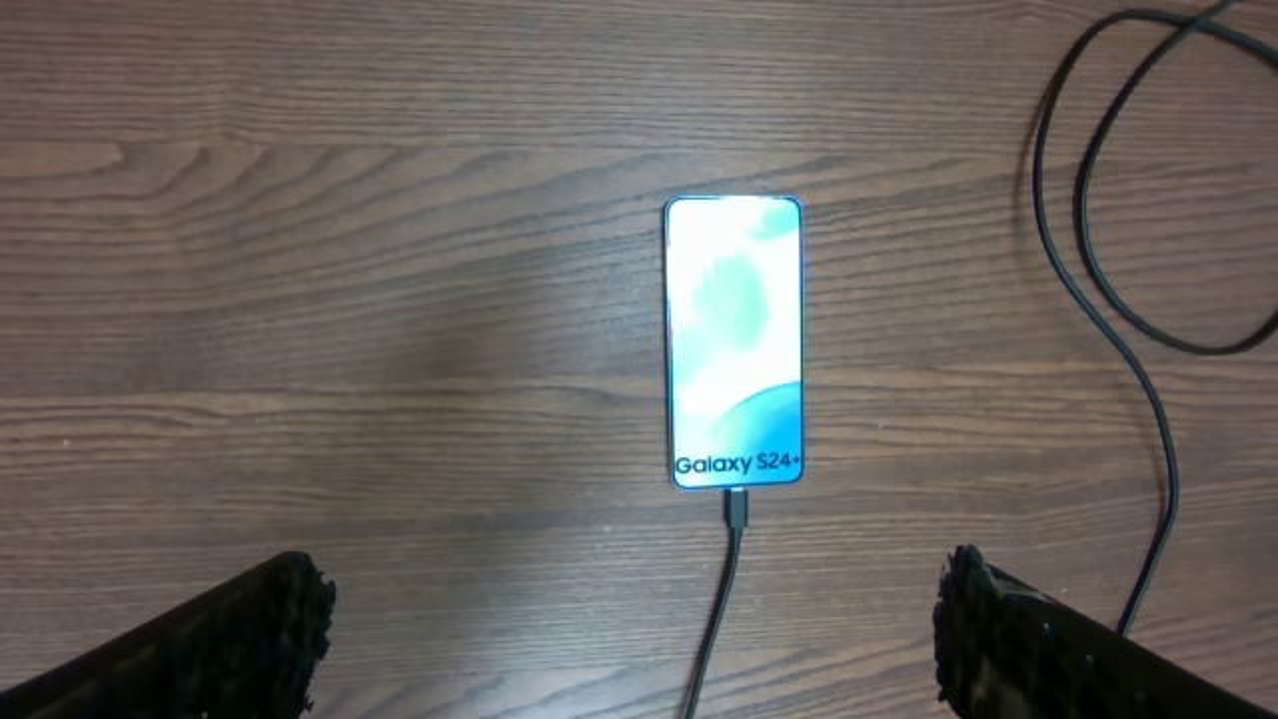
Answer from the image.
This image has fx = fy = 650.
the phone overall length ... 6 in
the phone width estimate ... 3 in
